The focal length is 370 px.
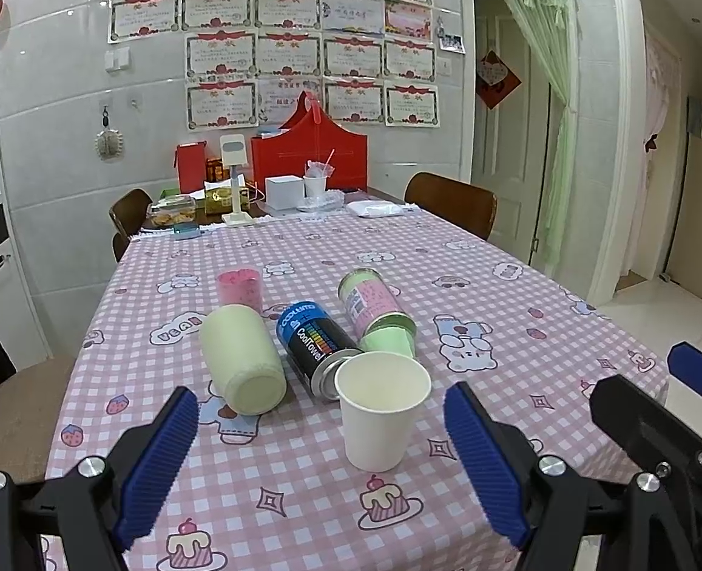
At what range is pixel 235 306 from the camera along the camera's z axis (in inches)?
15.23

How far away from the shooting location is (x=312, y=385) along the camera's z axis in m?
0.349

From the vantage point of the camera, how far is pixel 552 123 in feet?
6.631

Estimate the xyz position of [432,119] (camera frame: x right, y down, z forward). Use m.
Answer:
(0.393, -0.768, 1.598)

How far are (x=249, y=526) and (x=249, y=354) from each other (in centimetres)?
15.7

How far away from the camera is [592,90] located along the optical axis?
175.3 centimetres

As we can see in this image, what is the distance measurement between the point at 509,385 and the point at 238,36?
4.700ft

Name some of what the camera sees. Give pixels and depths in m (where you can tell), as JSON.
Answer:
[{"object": "white paper cup", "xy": [380, 410]}, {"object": "pink checked tablecloth", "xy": [317, 516], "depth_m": 0.249}, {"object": "red bag", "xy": [310, 152], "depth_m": 1.247}, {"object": "pale green can", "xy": [244, 361], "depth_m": 0.324}, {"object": "pink cup", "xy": [241, 288], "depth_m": 0.472}]

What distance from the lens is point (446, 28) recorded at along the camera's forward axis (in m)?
1.422

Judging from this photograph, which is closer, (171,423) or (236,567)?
(171,423)

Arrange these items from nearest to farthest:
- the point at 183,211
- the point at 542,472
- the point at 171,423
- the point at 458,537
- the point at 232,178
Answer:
the point at 542,472 < the point at 171,423 < the point at 458,537 < the point at 232,178 < the point at 183,211

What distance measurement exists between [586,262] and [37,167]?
3.012m

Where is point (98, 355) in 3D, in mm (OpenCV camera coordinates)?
(-328, 91, 401)

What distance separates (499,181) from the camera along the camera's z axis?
2.445m

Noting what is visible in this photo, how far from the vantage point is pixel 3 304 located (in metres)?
0.949

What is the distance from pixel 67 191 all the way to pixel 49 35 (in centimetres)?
66.2

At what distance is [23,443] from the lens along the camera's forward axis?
1.744 ft

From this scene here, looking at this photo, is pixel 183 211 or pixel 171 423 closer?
pixel 171 423
